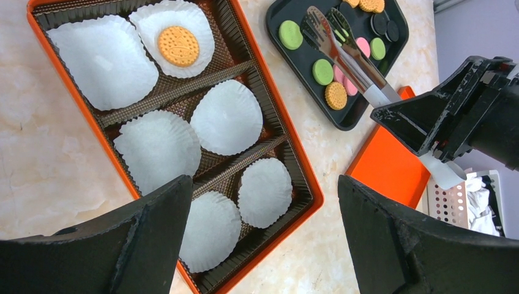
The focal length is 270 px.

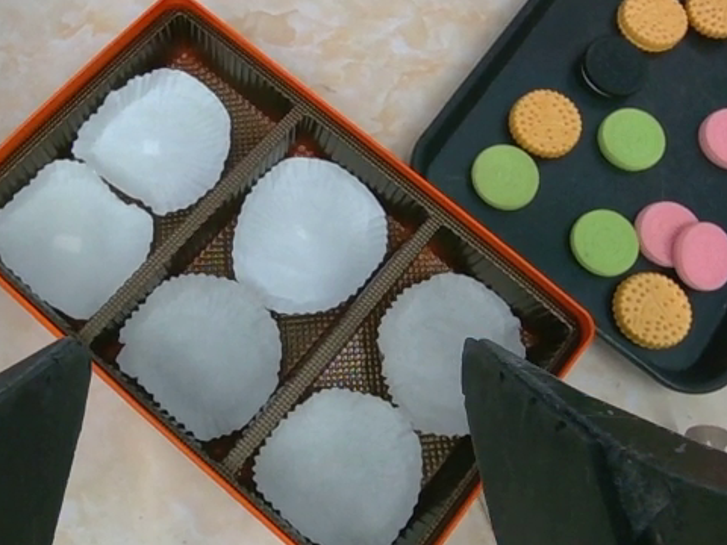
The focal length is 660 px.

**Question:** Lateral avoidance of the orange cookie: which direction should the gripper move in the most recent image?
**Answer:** left

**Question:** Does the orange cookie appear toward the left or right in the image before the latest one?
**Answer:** left

